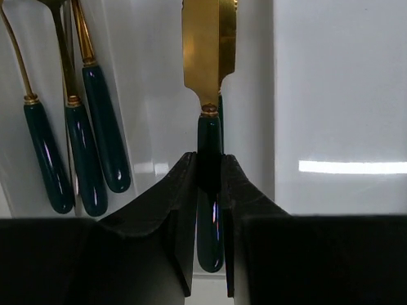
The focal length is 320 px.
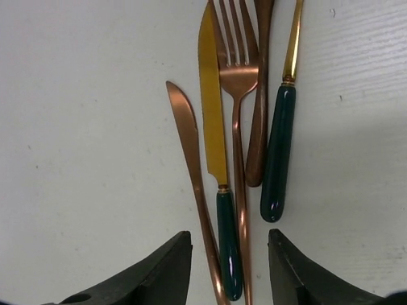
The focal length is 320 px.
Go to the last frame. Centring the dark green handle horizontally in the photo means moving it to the left.
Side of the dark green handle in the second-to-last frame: left.
